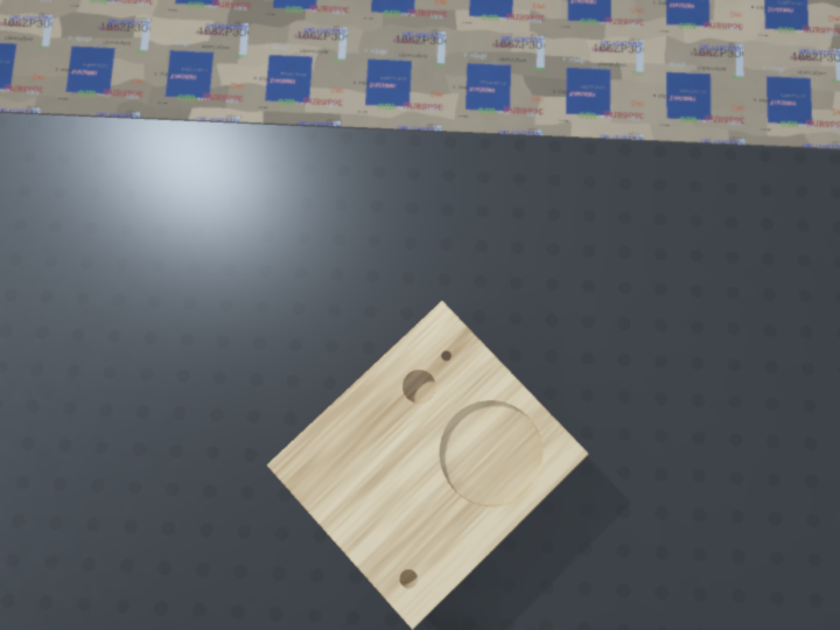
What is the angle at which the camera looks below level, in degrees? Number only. 83
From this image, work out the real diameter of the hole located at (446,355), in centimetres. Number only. 0.5
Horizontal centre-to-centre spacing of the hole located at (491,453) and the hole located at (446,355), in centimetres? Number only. 5.0
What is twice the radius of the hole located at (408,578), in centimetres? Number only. 0.8
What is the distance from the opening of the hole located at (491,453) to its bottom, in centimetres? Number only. 0.5
